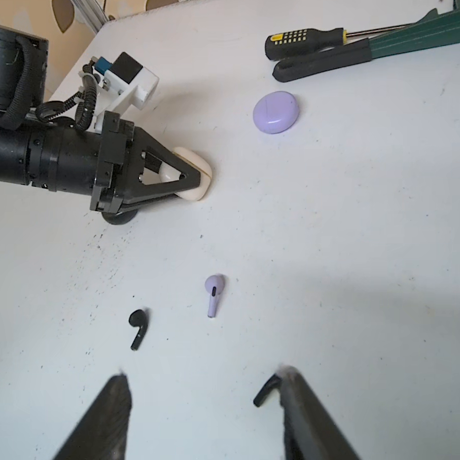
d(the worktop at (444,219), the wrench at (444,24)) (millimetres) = 197
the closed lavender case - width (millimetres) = 49
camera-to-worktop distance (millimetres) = 253
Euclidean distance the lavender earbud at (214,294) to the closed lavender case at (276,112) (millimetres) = 189
